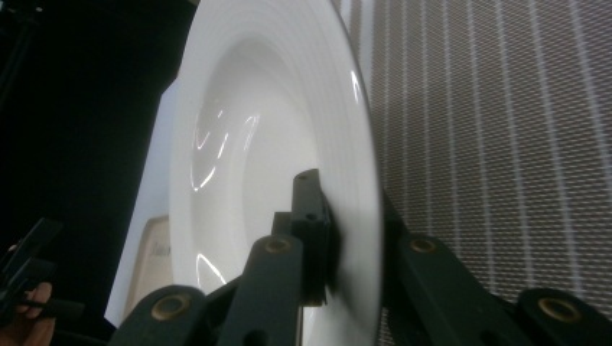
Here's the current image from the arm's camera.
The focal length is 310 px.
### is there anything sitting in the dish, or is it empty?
The dish looks empty.

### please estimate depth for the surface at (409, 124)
I'd estimate 6.9 inches.

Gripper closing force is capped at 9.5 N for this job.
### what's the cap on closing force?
9.5 N

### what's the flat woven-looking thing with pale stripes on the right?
A striped woven placemat or mat

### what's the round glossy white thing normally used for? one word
Serving

